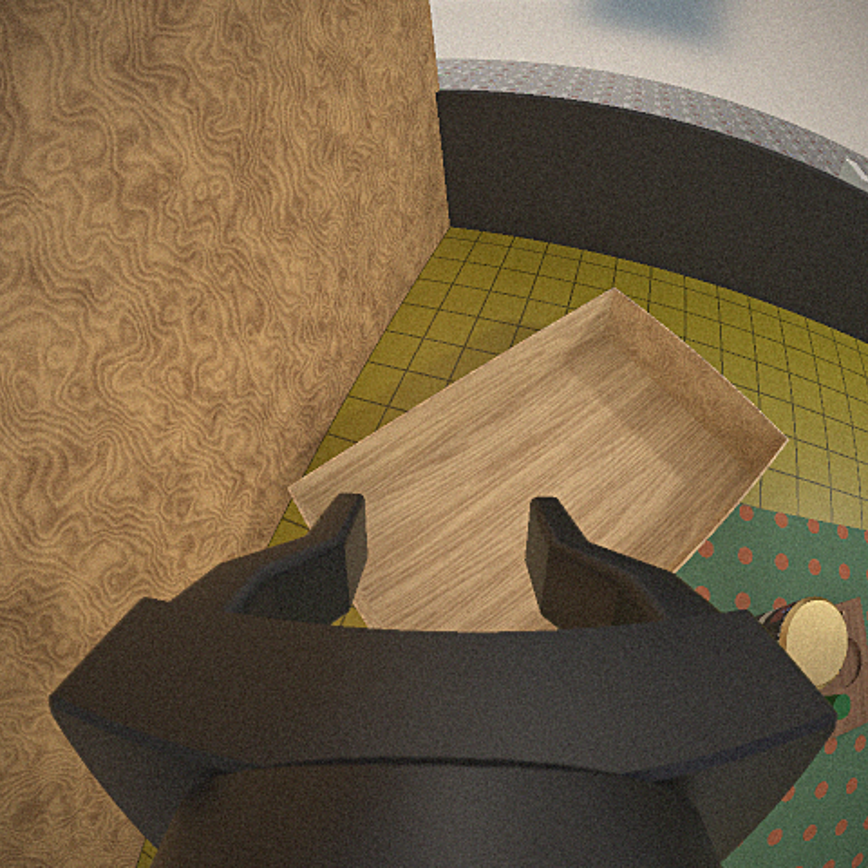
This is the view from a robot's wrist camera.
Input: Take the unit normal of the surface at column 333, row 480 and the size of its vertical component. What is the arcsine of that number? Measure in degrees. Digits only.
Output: 0
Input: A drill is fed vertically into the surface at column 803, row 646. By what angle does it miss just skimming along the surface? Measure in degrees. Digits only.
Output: 90
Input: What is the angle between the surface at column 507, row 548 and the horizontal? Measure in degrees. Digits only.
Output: 0
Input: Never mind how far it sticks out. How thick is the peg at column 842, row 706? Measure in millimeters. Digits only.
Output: 25
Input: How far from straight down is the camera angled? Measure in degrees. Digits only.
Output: 31
